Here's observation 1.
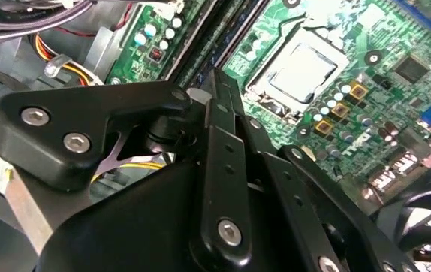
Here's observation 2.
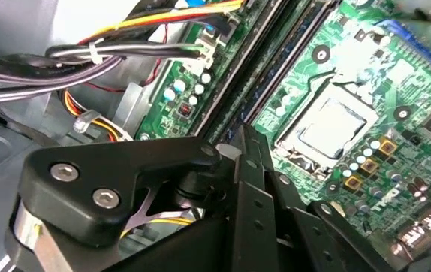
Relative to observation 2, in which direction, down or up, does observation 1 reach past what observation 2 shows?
down
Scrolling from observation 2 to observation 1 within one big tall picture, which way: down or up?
down
